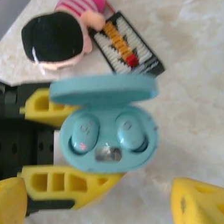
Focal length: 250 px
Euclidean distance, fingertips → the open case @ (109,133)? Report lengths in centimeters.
5.3
